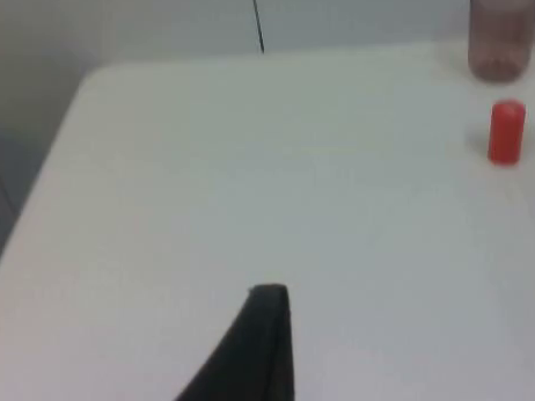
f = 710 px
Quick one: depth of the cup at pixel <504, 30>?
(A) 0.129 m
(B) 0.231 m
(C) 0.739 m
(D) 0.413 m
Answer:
(C) 0.739 m
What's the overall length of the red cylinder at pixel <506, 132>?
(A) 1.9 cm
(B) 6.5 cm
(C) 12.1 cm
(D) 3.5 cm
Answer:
(B) 6.5 cm
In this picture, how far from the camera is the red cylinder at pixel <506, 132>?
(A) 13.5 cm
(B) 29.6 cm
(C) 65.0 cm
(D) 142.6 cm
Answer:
(C) 65.0 cm
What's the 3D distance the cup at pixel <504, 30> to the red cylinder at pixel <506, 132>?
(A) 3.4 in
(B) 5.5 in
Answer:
(B) 5.5 in
